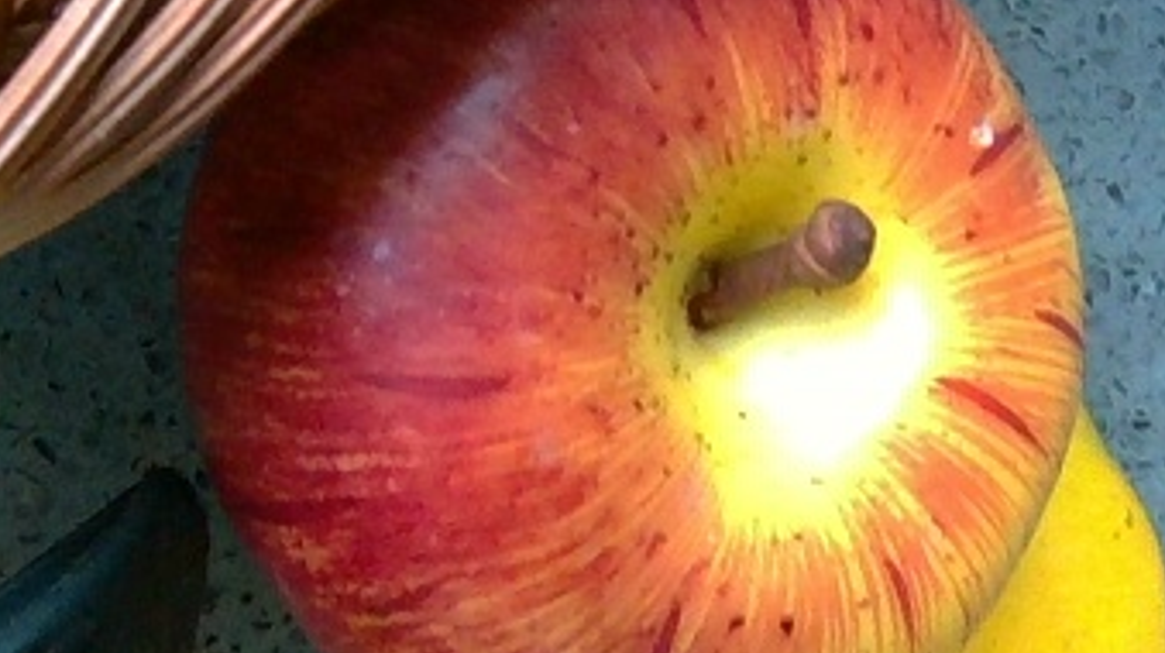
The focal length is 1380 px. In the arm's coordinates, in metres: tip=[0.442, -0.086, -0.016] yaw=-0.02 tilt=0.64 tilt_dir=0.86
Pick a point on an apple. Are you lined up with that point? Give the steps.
Apple: pixel (627, 314)
Spot straight below the gripper: (742, 518)
Offset right in the image ≈ -0.013 m
Offset up in the image ≈ 0.016 m
Image right, in the arm's axes = (cos(yaw), sin(yaw)) = (cos(-0.02), sin(-0.02)) = (1.000, -0.020)
Image up, in the arm's axes = (-sin(yaw), cos(yaw)) = (0.020, 1.000)
Move = offset right * image right + offset up * image up = -0.013 * (1.000, -0.020) + 0.016 * (0.020, 1.000) = (-0.013, 0.016) m
New position = tip + move = (0.442, -0.086) + (-0.013, 0.016) = (0.429, -0.070) m
Length of the move = sqrt((-0.013)^2 + 0.016^2) = 0.021 m
Lined up (within 0.02 m)? 0.021 >= 0.02, so no
